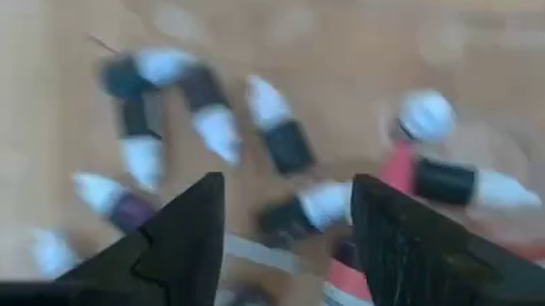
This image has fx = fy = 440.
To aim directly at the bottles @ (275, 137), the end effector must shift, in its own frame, down.
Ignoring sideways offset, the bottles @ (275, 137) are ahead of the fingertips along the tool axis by 95 mm.
